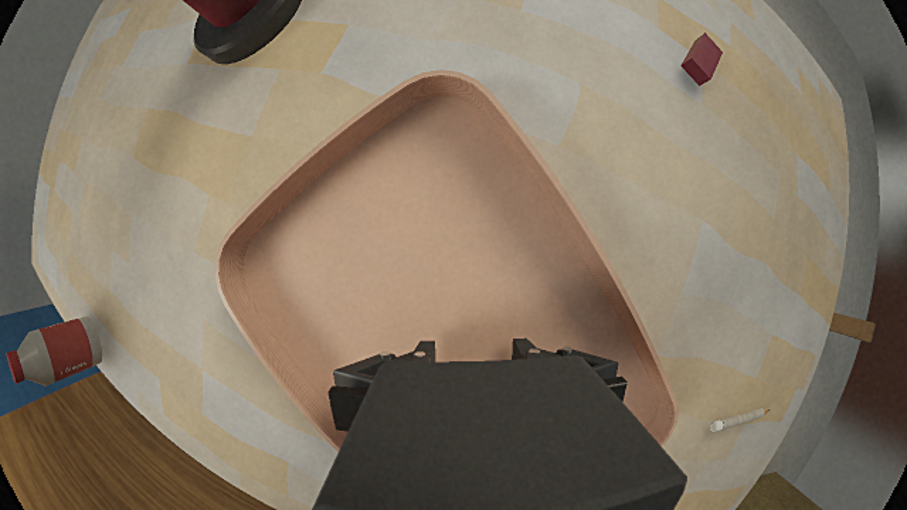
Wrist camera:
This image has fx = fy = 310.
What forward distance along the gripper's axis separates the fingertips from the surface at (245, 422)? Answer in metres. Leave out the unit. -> 0.008
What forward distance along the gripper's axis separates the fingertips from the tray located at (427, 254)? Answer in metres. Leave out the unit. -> 0.010
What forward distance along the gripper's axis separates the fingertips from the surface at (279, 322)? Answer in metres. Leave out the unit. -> 0.009
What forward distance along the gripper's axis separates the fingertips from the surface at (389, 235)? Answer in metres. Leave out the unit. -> 0.010
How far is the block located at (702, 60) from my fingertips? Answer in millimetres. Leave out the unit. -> 246
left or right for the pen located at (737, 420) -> right
